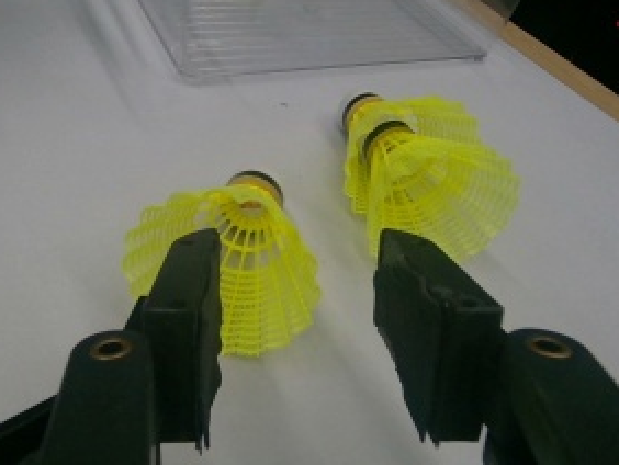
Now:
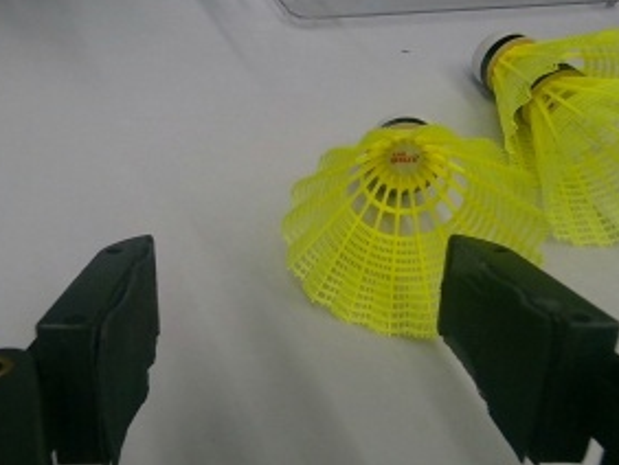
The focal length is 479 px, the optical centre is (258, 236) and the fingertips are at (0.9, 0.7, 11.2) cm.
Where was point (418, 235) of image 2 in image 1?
[257, 270]
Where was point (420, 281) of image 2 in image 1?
[253, 309]
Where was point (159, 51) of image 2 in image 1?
[57, 109]
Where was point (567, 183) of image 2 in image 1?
[395, 220]
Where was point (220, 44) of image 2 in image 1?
[114, 102]
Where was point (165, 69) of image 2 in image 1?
[61, 125]
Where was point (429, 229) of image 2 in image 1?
[265, 264]
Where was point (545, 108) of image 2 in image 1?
[379, 158]
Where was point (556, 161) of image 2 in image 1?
[385, 203]
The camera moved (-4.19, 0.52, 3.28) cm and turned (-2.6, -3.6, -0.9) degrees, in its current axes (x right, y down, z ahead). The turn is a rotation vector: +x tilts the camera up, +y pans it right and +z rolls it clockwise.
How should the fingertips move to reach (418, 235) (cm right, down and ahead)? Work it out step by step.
In image 1: (257, 270)
Lens distortion: small
With the camera's turn undone = (257, 270) rotated by (2.6, 3.6, 0.9) degrees = (287, 248)
Disparity in x = 287 - 418 = -131 px
Pixels from centre = 287 - 258 = 29 px
Depth = (focal length · move right - pixels from centre · move ahead) / disparity = (479 · (-4.19) - 29 · 3.28) / (-131) = (-2007.01 - 95.12) / (-131) = -2102.13 / (-131) = 16.0 cm
Right of the camera = (x - centre x) · depth / focal length = (418 - 258) · 16.0 / 479 = 5.3 cm
Down from the camera = (y - centre y) · depth / focal length = (235 - 236) · 16.0 / 479 = 0.0 cm
From the fingertips = (right, down, depth) - fingertips = (5.3, 0.0, 16.0) - (0.9, 0.7, 11.2) = (4.4, -0.7, 4.8) cm
Is that point where the fingertips would close? no
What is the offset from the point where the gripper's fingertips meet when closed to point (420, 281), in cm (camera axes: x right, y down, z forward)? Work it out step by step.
In image 1: (253, 309)
Lens distortion: small
With the camera's turn undone = (253, 309) rotated by (2.6, 3.6, 0.9) degrees = (282, 287)
Disparity in x = 282 - 420 = -138 px
Pixels from centre = 282 - 258 = 24 px
Depth = (focal length · move right - pixels from centre · move ahead) / disparity = (479 · (-4.19) - 24 · 3.28) / (-138) = (-2007.01 - 78.72) / (-138) = -2085.73 / (-138) = 15.1 cm
Right of the camera = (x - centre x) · depth / focal length = (420 - 258) · 15.1 / 479 = 5.1 cm
Down from the camera = (y - centre y) · depth / focal length = (281 - 236) · 15.1 / 479 = 1.4 cm
From the fingertips = (right, down, depth) - fingertips = (5.1, 1.4, 15.1) - (0.9, 0.7, 11.2) = (4.2, 0.7, 3.9) cm
Is that point where the fingertips would close? no
